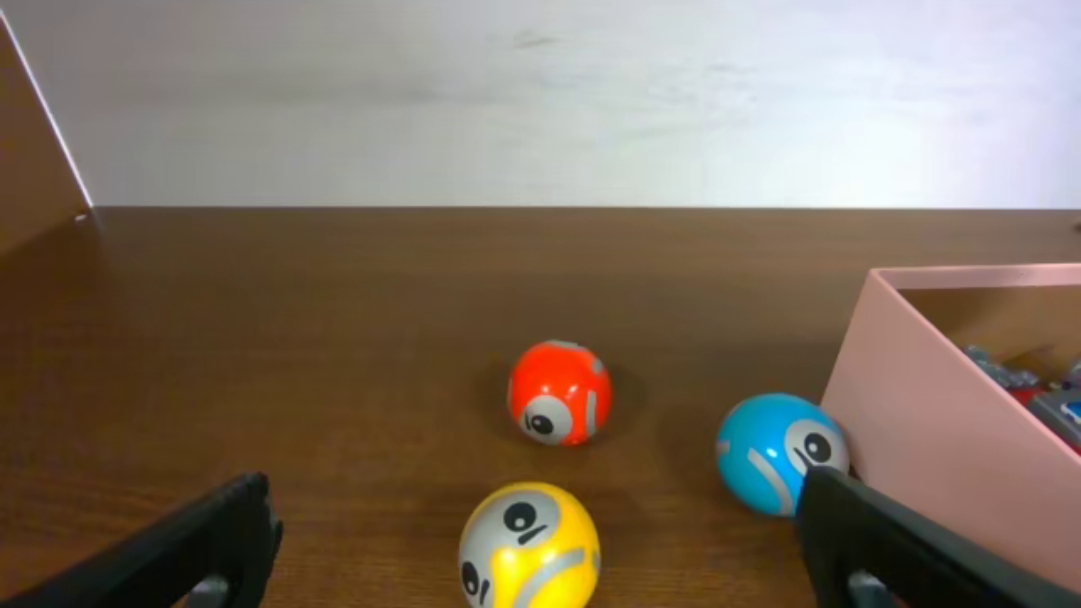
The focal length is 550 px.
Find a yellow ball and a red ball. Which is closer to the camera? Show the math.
Yellow ball: at (531, 546), depth ≈ 20.2 cm
Red ball: at (561, 385), depth ≈ 29.0 cm
Depths: 20.2 < 29.0
Answer: yellow ball
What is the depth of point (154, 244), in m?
0.553
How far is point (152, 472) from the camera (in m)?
0.305
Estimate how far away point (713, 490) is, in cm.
29.1
